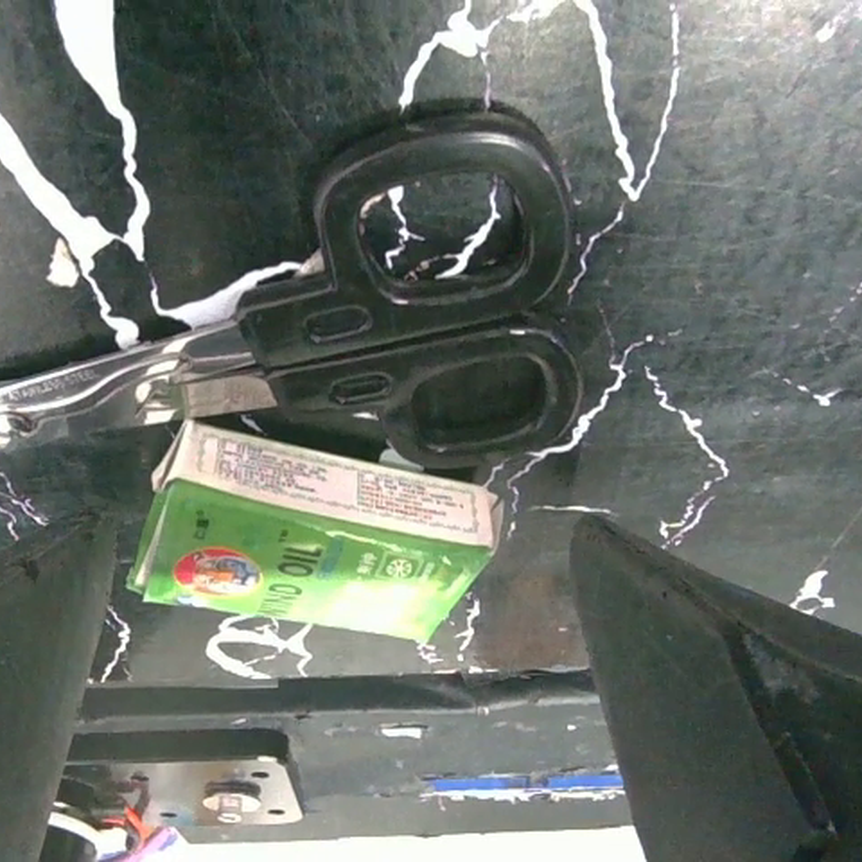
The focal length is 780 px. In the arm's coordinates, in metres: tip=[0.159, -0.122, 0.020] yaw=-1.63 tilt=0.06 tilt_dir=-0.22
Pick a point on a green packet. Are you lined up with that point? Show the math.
Green packet: pixel (299, 534)
Going straight down, the gripper lands at: (338, 530)
Offset right in the picture ≈ -0.006 m
Offset up in the picture ≈ 0.018 m
Picture right, in the arm's axes = (cos(yaw), sin(yaw)) = (cos(-1.63), sin(-1.63)) = (-0.059, -0.998)
Picture up, in the arm's axes = (-sin(yaw), cos(yaw)) = (0.998, -0.059)
Move = offset right × picture right + offset up × picture up = -0.006 × (-0.059, -0.998) + 0.018 × (0.998, -0.059) = (0.018, 0.005) m
Goal = tip + move = (0.159, -0.122) + (0.018, 0.005) = (0.177, -0.117) m
Distance to move = √(0.018² + 0.005²) = 0.019 m
Lined up (within 0.02 m)? 0.019 < 0.02, so yes
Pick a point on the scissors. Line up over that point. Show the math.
Scissors: pixel (345, 340)
Going straight down, the gripper lands at: (338, 530)
Offset right in the picture ≈ 0.002 m
Offset up in the picture ≈ 0.047 m
Picture right, in the arm's axes = (cos(yaw), sin(yaw)) = (cos(-1.63), sin(-1.63)) = (-0.059, -0.998)
Picture up, in the arm's axes = (-sin(yaw), cos(yaw)) = (0.998, -0.059)
Move = offset right × picture right + offset up × picture up = 0.002 × (-0.059, -0.998) + 0.047 × (0.998, -0.059) = (0.047, -0.005) m
Goal = tip + move = (0.159, -0.122) + (0.047, -0.005) = (0.206, -0.127) m
Distance to move = √(0.047² + (-0.005)²) = 0.047 m
Lined up before the move (within 0.02 m)? 0.047 ≥ 0.02, so no
